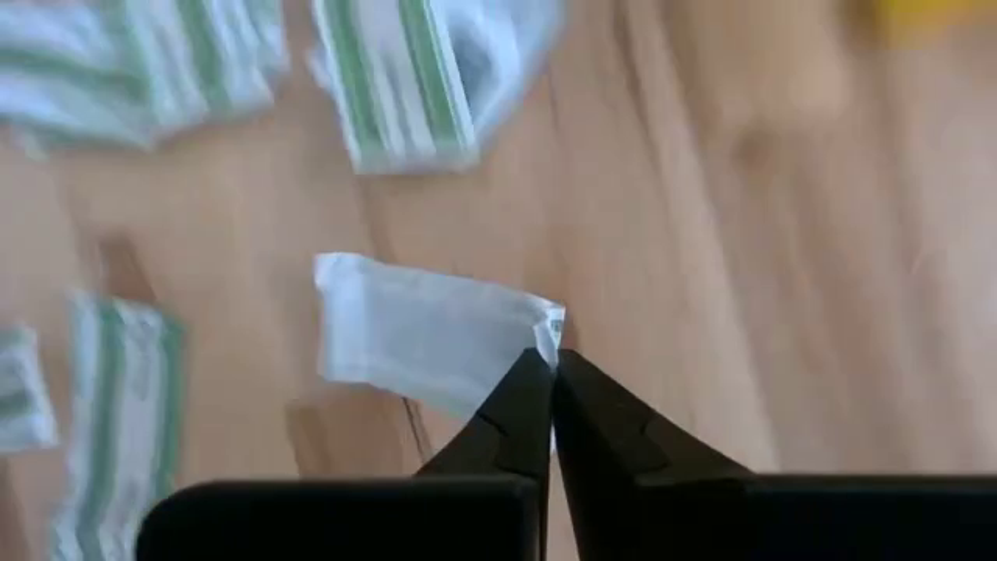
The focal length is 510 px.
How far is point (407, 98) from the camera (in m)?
0.139
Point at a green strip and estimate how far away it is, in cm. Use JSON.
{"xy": [421, 30], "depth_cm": 14.0}
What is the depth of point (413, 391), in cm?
14.3
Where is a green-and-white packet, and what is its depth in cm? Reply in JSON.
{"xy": [424, 63], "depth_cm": 14.0}
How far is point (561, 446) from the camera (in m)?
0.089
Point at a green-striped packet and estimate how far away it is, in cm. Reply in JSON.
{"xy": [126, 337], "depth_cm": 14.8}
